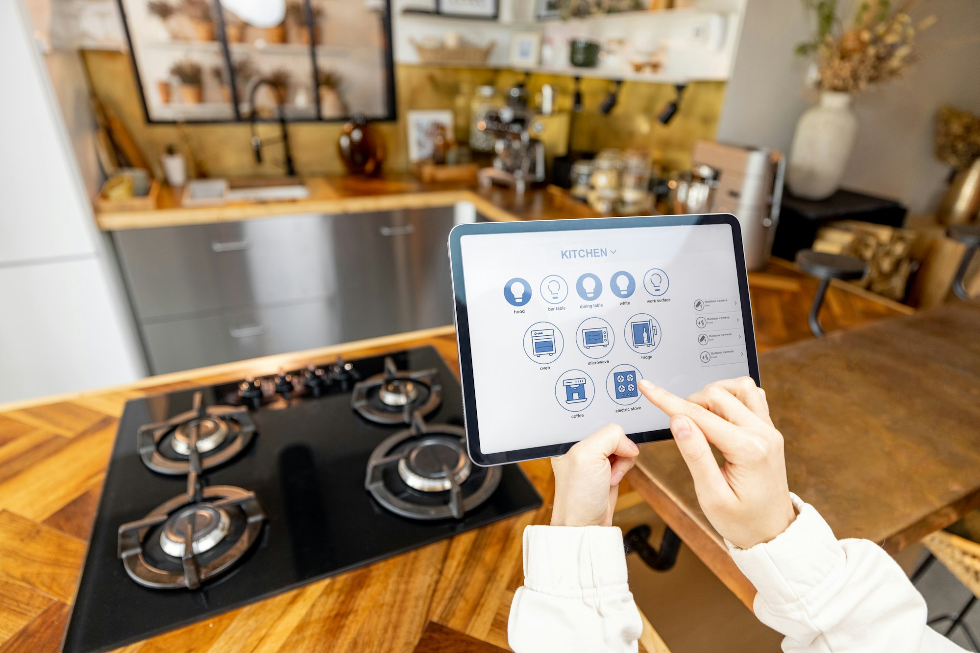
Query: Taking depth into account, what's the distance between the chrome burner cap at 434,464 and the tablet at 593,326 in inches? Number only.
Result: 11.6
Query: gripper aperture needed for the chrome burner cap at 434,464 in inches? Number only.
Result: 3.6
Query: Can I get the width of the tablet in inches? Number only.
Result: 9.7
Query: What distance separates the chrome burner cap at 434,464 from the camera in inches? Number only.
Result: 32.2
